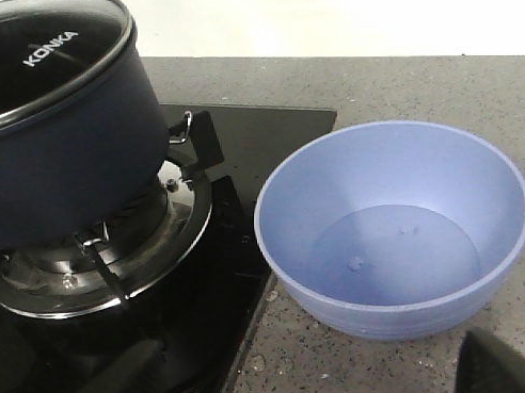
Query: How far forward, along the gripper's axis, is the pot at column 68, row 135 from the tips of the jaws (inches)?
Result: 7.1 in.
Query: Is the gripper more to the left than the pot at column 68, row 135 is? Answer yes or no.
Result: No.
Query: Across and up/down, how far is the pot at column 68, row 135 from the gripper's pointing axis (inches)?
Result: Left: 5.0 in, up: 0.8 in.
